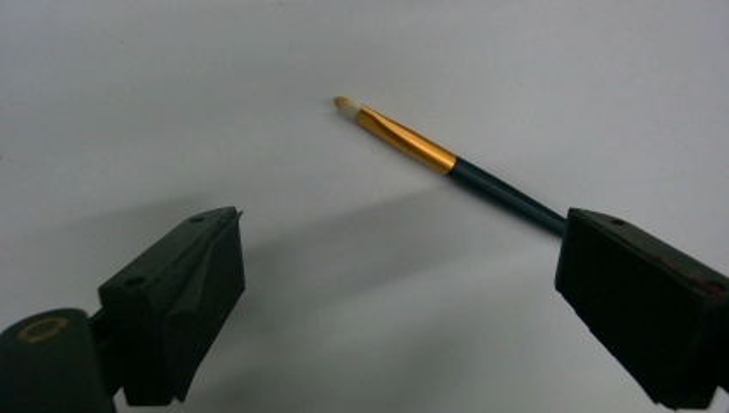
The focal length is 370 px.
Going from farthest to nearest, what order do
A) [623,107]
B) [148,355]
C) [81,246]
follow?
[623,107] → [81,246] → [148,355]

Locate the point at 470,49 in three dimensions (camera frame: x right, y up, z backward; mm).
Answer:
(38, 58, -136)

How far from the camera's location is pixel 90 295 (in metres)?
0.10

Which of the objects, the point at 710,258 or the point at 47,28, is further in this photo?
the point at 710,258

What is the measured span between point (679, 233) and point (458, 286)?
0.334 feet

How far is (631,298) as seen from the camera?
73 mm

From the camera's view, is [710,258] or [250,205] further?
[710,258]

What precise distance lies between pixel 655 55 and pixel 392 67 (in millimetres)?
118

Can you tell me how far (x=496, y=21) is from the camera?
139mm

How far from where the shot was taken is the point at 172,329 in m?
0.06

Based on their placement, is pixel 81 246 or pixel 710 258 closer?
pixel 81 246

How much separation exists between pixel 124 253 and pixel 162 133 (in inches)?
1.42

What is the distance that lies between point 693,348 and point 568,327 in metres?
0.08

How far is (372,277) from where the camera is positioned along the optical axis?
0.12 meters

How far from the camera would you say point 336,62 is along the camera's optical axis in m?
0.12

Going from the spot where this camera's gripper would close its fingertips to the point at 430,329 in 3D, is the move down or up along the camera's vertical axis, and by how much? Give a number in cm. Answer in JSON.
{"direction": "down", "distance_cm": 3.3}

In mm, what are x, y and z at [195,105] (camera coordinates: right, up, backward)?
(-51, 30, -112)

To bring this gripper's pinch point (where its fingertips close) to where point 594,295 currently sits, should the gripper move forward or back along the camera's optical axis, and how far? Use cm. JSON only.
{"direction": "back", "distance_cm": 3.0}

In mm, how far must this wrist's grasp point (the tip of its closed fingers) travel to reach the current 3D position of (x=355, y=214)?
16

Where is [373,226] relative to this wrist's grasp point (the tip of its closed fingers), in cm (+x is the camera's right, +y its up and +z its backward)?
(-0.7, 0.1, -0.8)

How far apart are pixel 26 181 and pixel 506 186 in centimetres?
14.4

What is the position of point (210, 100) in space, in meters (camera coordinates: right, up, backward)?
(-0.047, 0.032, -0.113)

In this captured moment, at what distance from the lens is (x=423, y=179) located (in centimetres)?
12.8

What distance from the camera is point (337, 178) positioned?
0.12 meters

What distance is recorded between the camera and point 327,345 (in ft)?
0.38

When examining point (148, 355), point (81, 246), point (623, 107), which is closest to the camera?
point (148, 355)

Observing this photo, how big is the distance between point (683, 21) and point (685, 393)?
6.70 inches
